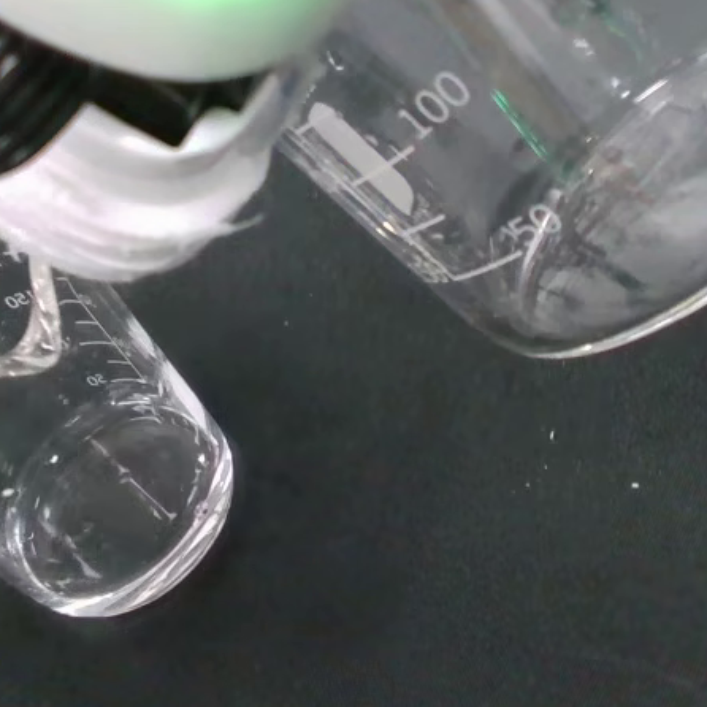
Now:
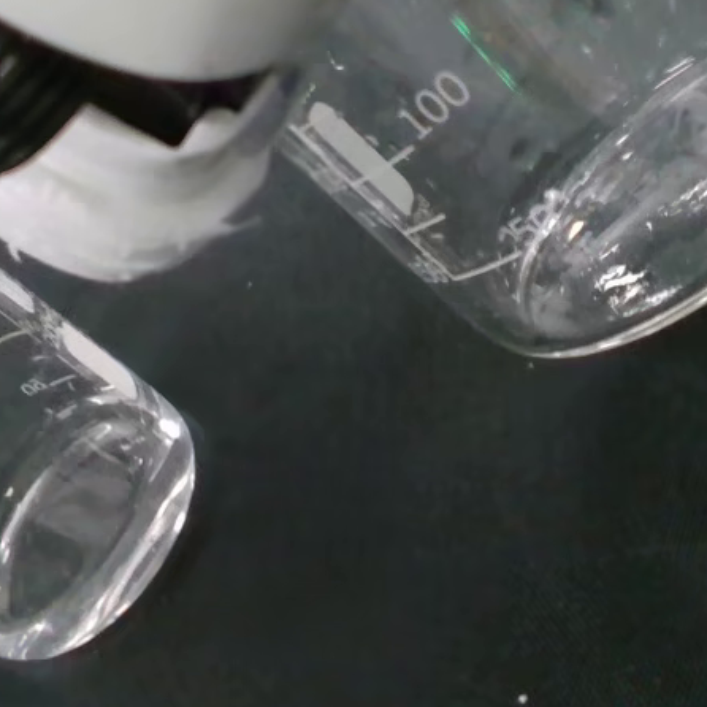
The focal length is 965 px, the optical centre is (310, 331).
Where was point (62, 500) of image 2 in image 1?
[140, 505]
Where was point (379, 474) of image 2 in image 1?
[396, 539]
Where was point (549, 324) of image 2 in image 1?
moved
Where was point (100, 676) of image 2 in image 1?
[142, 645]
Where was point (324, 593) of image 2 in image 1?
[343, 625]
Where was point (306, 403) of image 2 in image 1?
[334, 456]
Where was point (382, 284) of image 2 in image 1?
[409, 368]
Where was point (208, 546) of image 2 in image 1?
[242, 557]
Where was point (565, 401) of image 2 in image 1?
[551, 523]
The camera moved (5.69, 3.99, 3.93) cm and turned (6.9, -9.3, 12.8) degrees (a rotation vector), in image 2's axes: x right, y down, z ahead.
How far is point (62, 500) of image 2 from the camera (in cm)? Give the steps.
Same point in image 1: (140, 505)
Lens distortion: small
Without the rotation = (140, 505) rotated by (-6.9, 9.3, -12.8) degrees = (351, 642)
Shift in x = 351 - 62 = 289 px
Pixels from centre = 351 - 310 = 41 px
Depth = (focal length * move right - pixels from centre * move ahead) / shift = (965 * 5.69 - 41 * 3.93) / 289 = (5490.85 - 161.13) / 289 = 5329.72 / 289 = 18.4 cm
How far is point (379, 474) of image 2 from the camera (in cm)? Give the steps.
Same point in image 1: (396, 539)
Lens distortion: small
Without the rotation = (396, 539) rotated by (-6.9, 9.3, -12.8) degrees = (623, 628)
Shift in x = 623 - 379 = 244 px
Pixels from centre = 623 - 310 = 313 px
Depth = (focal length * move right - pixels from centre * move ahead) / shift = (965 * 5.69 - 313 * 3.93) / 244 = (5490.85 - 1230.09) / 244 = 4260.76 / 244 = 17.5 cm
